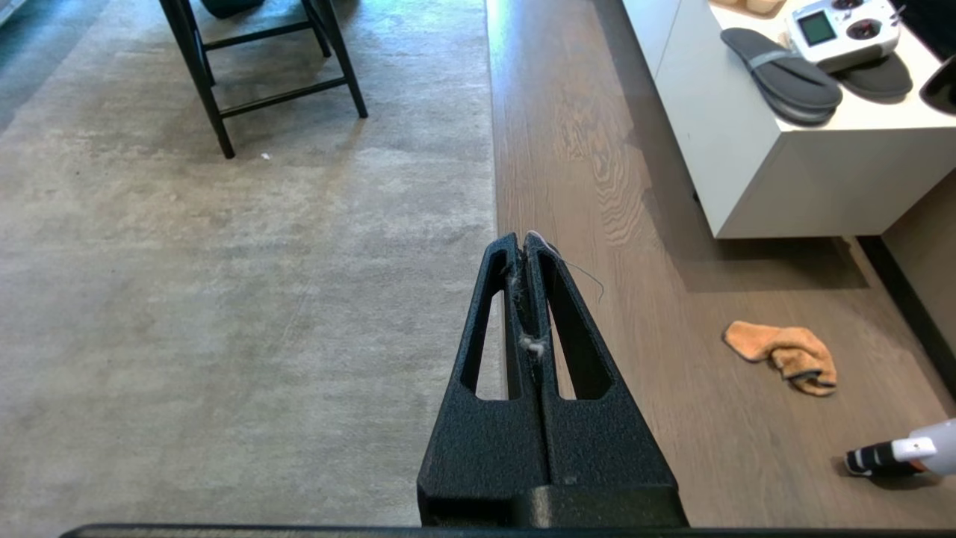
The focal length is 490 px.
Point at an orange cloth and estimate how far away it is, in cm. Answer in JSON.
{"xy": [788, 344], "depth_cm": 99.6}
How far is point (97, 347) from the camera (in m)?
1.036
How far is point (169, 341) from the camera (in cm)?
104.5
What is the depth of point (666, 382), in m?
0.994
